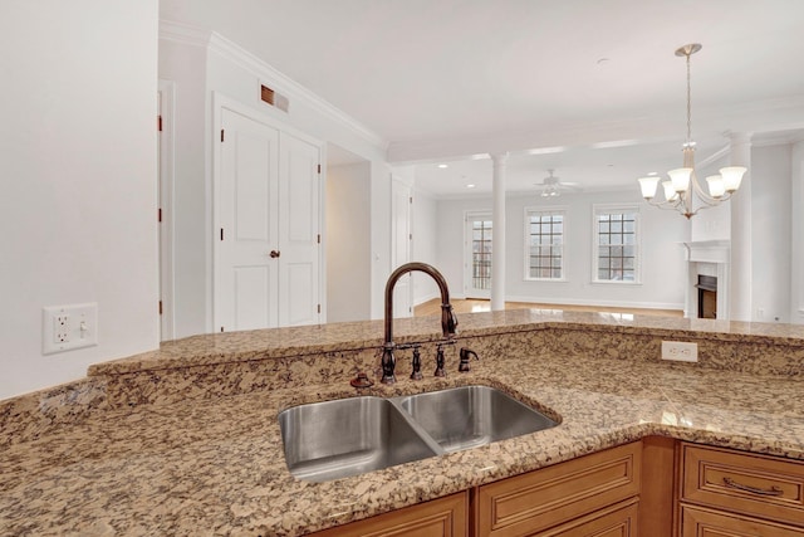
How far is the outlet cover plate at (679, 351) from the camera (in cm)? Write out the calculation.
Endpoints: (660, 350), (698, 353)
Actual size ≈ 14.5 cm
Size in the image = √((698 - 660)² + (353 - 350)²) = 38 px
Focal length ≈ 390 px
Distance = focal length · actual size / size in the image = 390 · 14.5 / 38 = 148.8 cm
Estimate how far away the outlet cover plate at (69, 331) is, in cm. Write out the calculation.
Endpoints: (42, 328), (97, 328)
Actual size ≈ 13.8 cm
Size in the image = 97 - 42 = 55 px
Distance = focal length · actual size / size in the image = 390 · 13.8 / 55 = 97.9 cm
